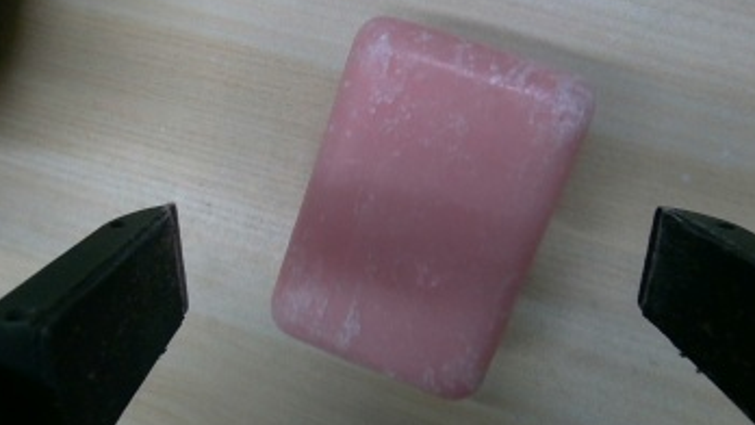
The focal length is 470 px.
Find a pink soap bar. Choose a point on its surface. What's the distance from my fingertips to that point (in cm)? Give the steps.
Where the fingertips would meet: at (407, 218), depth ≈ 11.2 cm
Pink soap bar: at (458, 120), depth ≈ 9.6 cm
Forward = object depth - fingertip depth = 9.6 - 11.2 = -1.6 cm
Right of the fingertips ≈ 0.9 cm
Down from the fingertips ≈ -2.1 cm
Distance = √(forward² + right² + down²) = √((-1.6)² + 0.9² + (-2.1)²) = 2.8 cm
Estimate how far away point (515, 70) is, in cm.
9.4
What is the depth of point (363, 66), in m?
0.099
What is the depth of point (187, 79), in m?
0.138
